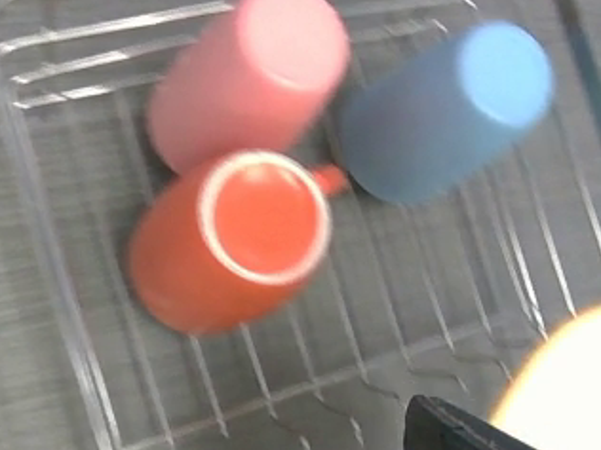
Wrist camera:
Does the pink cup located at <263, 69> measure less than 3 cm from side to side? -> No.
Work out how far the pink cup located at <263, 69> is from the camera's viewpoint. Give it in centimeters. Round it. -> About 32 cm.
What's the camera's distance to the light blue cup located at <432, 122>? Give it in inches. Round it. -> Its depth is about 14 in.
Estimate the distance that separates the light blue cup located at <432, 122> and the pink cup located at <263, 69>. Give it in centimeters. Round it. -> roughly 10 cm
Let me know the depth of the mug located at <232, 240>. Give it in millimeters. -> About 307 mm.
